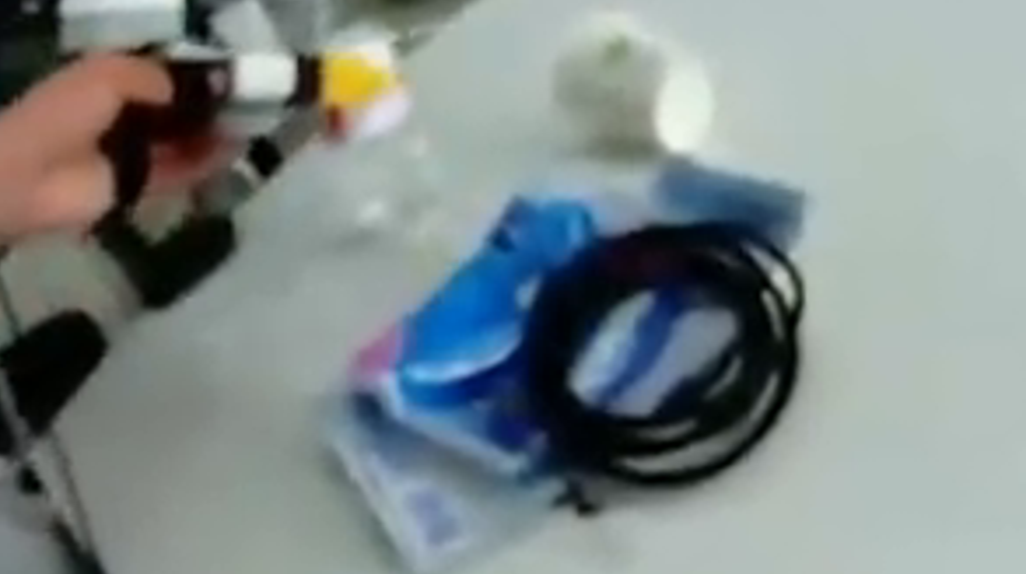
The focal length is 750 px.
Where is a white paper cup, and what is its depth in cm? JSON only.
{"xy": [635, 92], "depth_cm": 35.7}
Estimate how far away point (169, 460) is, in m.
0.378
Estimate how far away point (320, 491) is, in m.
0.310
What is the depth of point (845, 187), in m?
0.313
